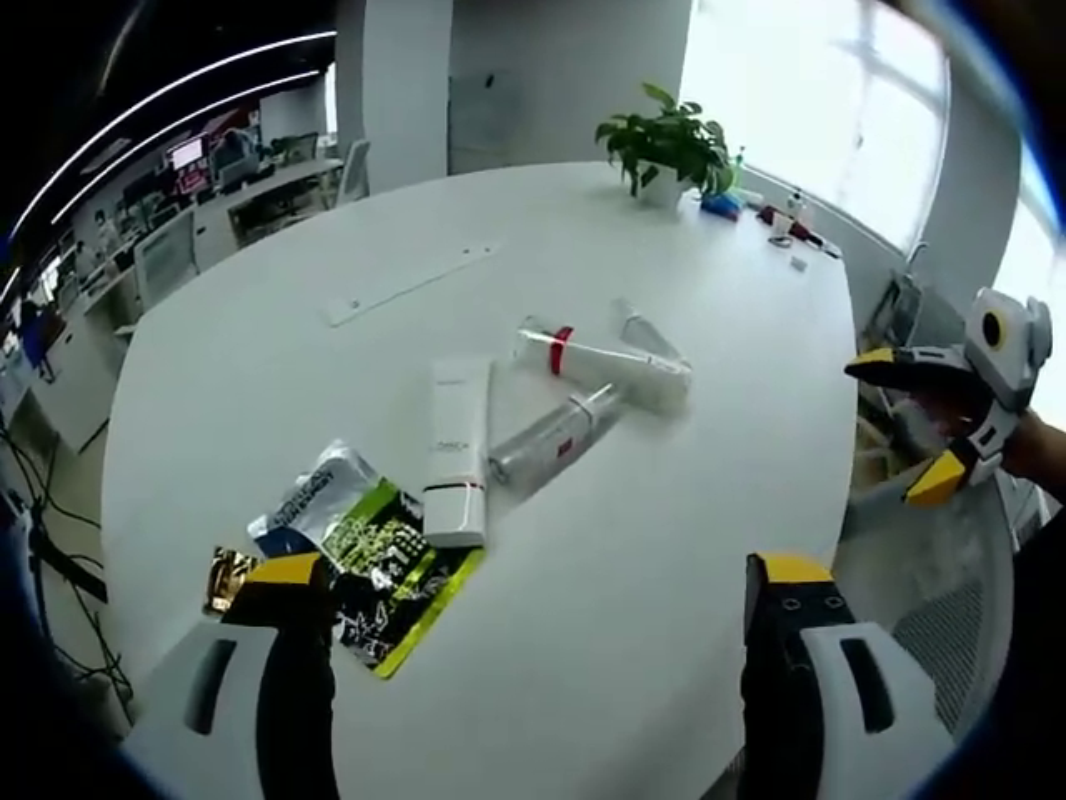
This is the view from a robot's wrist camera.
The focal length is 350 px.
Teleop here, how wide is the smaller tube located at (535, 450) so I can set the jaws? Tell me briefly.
3.3 cm, roughly.

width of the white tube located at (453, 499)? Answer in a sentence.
It measures about 3.9 cm.

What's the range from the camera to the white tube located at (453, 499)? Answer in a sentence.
I'd say 21.5 cm.

